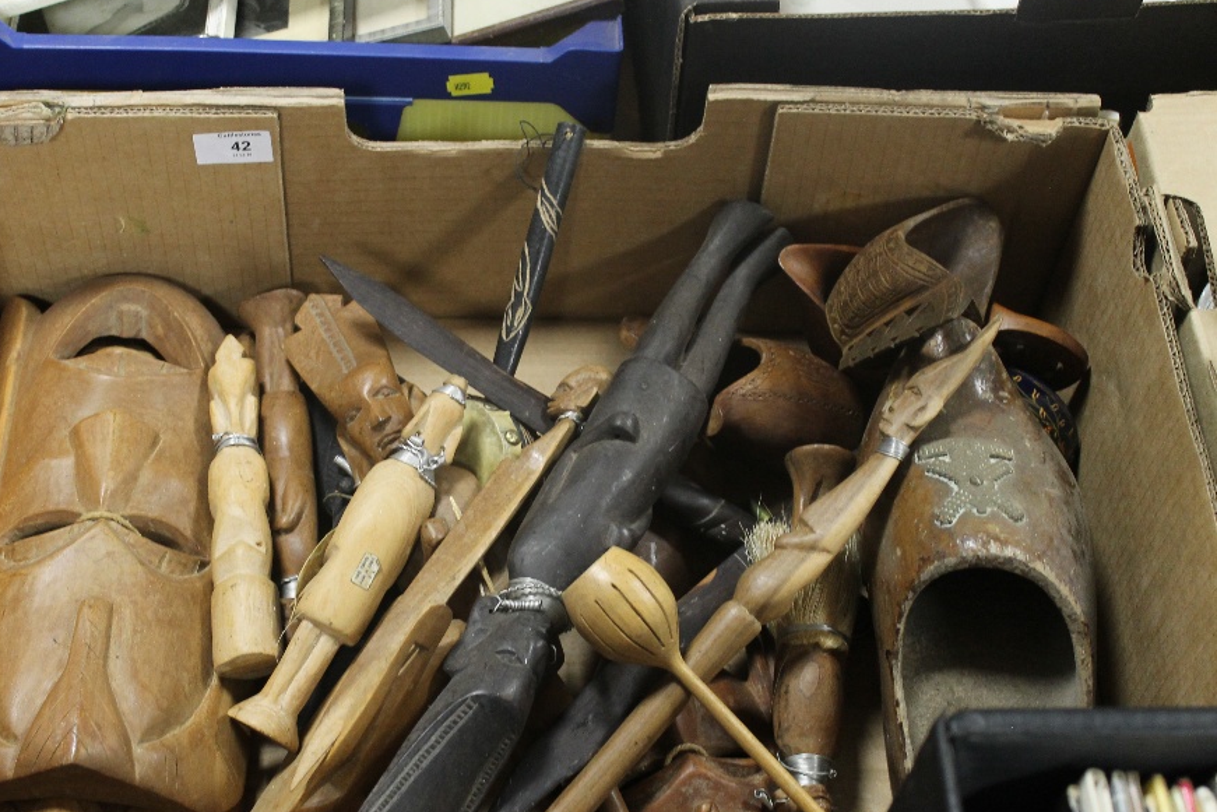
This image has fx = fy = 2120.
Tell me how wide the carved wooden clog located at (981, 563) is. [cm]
12.6
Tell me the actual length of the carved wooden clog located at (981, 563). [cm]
26.8
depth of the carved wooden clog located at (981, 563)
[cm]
119.0
